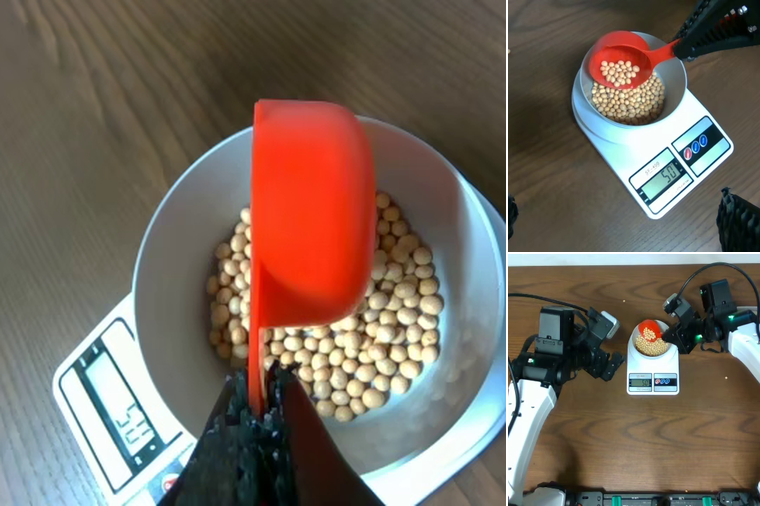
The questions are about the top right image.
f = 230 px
fingertip distance (the red scoop seen at <618, 62>) - 17 cm
gripper tip distance to the bowl seen at <673, 73> - 22 cm
